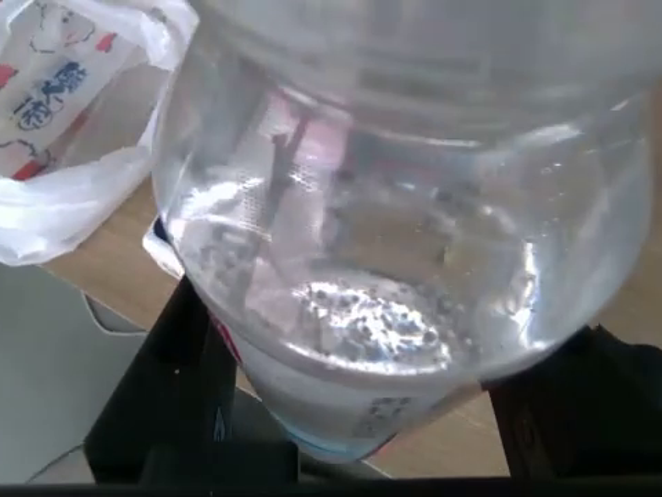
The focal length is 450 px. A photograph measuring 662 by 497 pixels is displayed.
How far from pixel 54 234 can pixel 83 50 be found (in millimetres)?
227

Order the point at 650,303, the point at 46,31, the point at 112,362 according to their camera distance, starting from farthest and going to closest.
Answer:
the point at 112,362 → the point at 46,31 → the point at 650,303

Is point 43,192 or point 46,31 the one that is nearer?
point 43,192

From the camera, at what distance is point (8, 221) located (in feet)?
1.31

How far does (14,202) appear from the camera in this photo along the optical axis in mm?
381

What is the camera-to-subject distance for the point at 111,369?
1.07 m

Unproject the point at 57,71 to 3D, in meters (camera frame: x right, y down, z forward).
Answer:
(-0.312, -0.202, 0.495)

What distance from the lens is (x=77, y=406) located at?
41.26 inches

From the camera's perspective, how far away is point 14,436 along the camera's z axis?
1.03 m

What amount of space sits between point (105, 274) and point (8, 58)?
0.879 feet

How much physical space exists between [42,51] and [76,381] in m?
0.86

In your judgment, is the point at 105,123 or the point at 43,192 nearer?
the point at 43,192

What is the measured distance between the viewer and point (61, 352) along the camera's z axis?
1.11 metres

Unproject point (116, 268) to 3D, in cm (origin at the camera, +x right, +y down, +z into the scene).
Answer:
(-21.0, 1.9, 43.0)

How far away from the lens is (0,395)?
1077 mm

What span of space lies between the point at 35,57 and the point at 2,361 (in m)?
0.96

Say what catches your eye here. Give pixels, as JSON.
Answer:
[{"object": "bottle", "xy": [422, 249]}]

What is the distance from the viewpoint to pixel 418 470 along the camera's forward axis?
0.34 metres
